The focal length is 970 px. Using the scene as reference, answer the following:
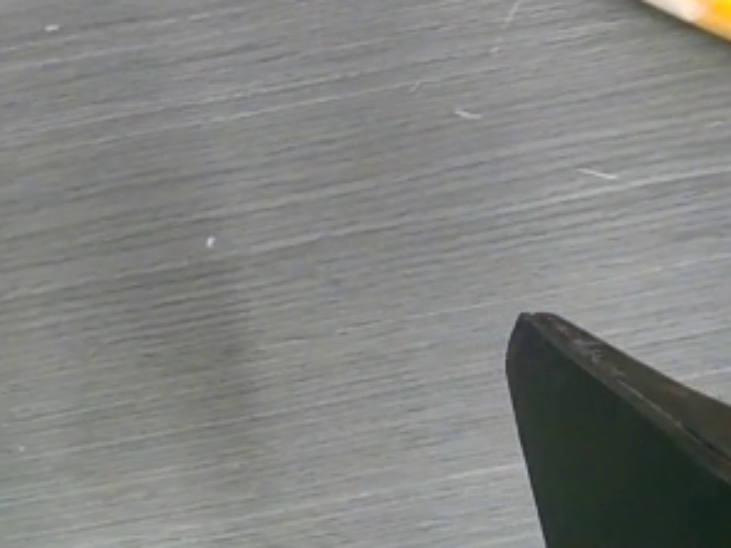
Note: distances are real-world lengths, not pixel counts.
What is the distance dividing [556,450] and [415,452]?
0.626 ft

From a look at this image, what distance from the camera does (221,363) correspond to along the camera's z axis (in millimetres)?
317

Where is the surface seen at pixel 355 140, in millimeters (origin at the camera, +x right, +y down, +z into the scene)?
(-4, -45, 325)

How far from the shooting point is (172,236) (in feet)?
1.040

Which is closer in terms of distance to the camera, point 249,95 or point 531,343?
point 531,343

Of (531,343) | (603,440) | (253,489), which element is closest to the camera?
(603,440)

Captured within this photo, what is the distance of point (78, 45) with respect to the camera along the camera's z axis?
1.038ft

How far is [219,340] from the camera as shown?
12.48 inches

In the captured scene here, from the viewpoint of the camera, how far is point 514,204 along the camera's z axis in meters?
0.330

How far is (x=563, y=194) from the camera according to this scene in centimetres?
33.2

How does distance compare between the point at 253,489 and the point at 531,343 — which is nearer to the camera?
the point at 531,343

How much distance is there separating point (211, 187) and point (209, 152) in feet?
0.038

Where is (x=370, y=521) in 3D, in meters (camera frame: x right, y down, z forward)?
(0.001, 0.079, 0.320)

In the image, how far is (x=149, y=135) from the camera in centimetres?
31.8

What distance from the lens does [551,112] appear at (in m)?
0.332

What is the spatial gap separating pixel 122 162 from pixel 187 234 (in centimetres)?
3.3

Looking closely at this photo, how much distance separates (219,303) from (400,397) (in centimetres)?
6.6

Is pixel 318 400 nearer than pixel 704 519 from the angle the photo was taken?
No

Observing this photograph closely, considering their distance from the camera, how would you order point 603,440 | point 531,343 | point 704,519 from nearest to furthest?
1. point 704,519
2. point 603,440
3. point 531,343

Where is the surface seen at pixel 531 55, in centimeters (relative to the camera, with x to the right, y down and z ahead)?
(5.5, -7.4, 33.3)

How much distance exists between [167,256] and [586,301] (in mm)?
138

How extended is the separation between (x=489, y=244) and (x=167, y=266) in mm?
107

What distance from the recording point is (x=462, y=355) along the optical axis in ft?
1.067
